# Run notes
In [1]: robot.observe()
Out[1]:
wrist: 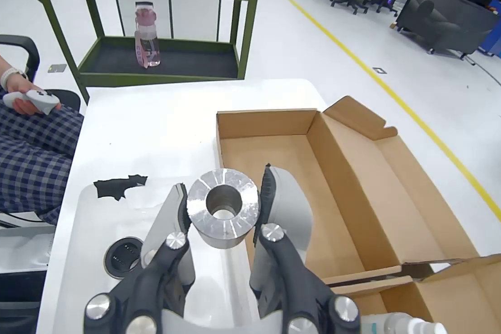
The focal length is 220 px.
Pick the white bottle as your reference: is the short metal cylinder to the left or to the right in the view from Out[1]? Left
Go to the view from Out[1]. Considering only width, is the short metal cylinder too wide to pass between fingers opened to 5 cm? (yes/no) No
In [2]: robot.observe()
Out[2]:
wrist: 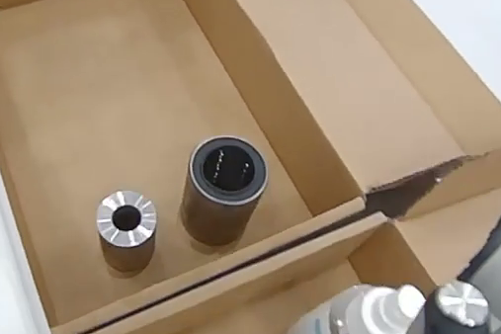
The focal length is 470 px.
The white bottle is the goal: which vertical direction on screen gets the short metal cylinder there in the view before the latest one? Down
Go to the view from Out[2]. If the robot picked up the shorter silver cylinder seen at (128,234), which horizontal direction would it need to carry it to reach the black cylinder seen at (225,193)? Right
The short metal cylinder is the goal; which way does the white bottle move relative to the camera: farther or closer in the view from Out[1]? Closer
